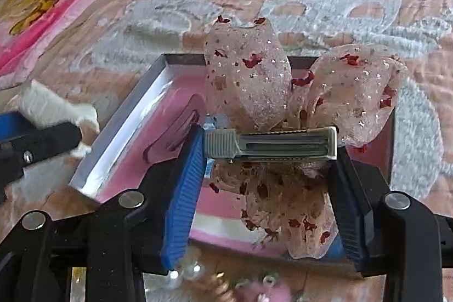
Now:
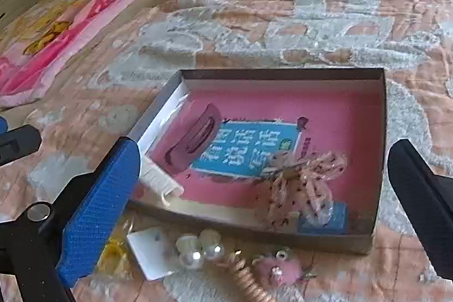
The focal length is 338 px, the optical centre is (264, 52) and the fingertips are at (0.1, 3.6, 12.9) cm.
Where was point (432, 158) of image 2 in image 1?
[444, 167]
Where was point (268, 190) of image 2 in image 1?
[255, 202]
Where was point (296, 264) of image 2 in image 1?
[286, 289]
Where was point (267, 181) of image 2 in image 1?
[255, 191]
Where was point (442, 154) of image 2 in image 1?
out of view
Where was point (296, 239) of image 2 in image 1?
[286, 262]
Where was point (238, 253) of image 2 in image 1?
[220, 275]
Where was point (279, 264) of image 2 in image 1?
[266, 290]
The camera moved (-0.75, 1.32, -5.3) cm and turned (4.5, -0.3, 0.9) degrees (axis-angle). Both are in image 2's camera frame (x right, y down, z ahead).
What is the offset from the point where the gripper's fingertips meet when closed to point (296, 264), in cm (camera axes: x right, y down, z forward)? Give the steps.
Same point in image 1: (286, 289)
Lens distortion: too large to triangulate
Depth by eye ≈ 24.5 cm
Right of the camera ≈ 2.8 cm
Down from the camera ≈ 18.0 cm
Offset = (right, down, depth) - fingertips = (2.8, 18.0, 24.5) - (0.1, 3.6, 12.9) = (2.7, 14.4, 11.6) cm
Between the fingers? no
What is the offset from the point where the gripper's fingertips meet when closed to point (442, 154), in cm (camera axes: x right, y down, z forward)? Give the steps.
Same point in image 1: out of view, so can't triangulate
Depth by eye ≈ 30.9 cm
Right of the camera ≈ 18.8 cm
Down from the camera ≈ 10.8 cm
Offset = (right, down, depth) - fingertips = (18.8, 10.8, 30.9) - (0.1, 3.6, 12.9) = (18.7, 7.2, 18.0) cm
Between the fingers? no
